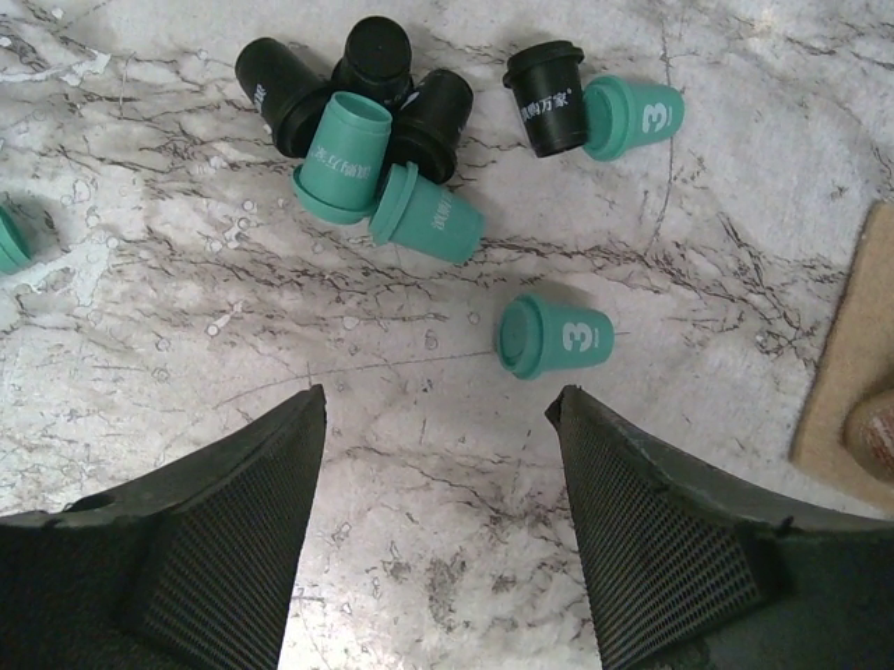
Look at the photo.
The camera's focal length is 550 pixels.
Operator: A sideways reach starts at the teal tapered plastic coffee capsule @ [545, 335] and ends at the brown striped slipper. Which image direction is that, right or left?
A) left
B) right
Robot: B) right
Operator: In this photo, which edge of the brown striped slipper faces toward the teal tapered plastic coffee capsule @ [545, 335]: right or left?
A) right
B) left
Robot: B) left
